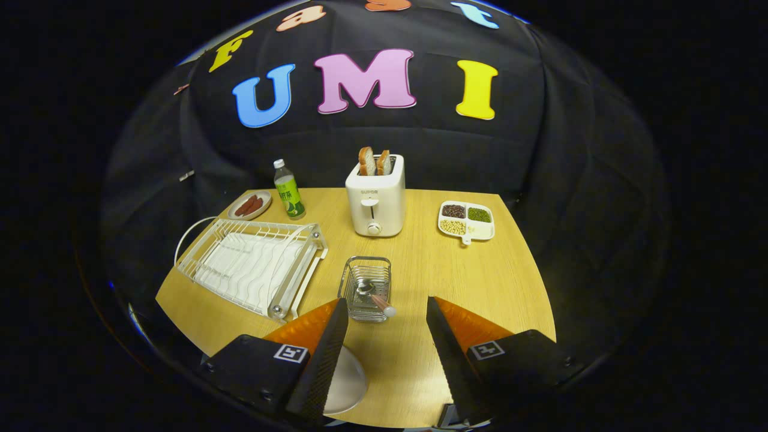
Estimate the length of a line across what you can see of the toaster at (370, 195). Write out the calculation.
True size ≈ 12.0 cm
Edges: (348, 197), (404, 194)
Size in the image = √((404 - 348)² + (197 - 194)²) = 56 px
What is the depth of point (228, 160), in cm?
68.6
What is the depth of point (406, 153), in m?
0.687
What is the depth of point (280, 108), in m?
0.538
